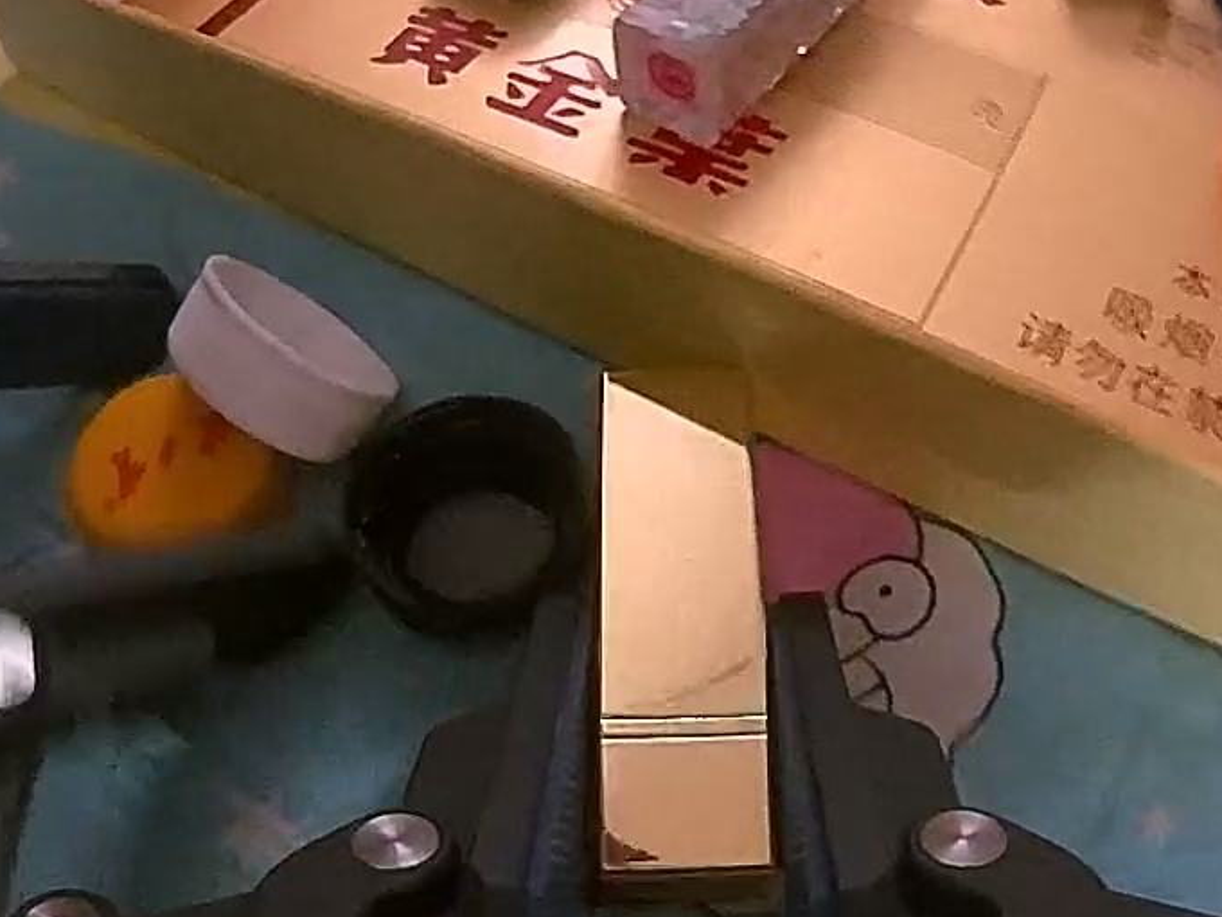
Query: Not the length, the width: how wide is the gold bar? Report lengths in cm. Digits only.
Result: 1.7
